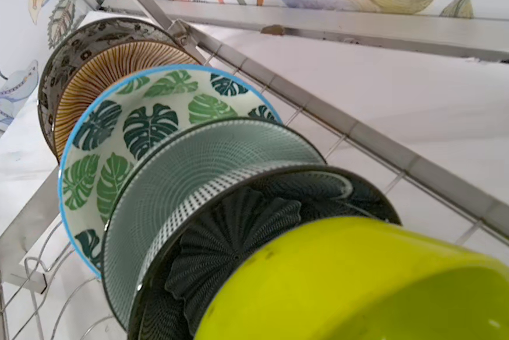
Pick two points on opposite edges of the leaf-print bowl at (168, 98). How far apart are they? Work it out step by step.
Physical size ≈ 10.5 cm
Edges: (62, 217), (228, 74)
Size in pixels = √((228 - 62)² + (217 - 74)²) = 219 px
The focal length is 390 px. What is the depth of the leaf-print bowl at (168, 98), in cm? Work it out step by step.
Distance from the camera = focal length × physical size / size in pixels = 390 × 10.5 / 219 = 18.7 cm
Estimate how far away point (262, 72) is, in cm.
34.2
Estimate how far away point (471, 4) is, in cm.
26.3
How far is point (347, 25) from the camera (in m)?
0.33
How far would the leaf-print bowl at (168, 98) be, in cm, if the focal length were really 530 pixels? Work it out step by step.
Distance from the camera = focal length × physical size / size in pixels = 530 × 10.5 / 219 = 25.4 cm
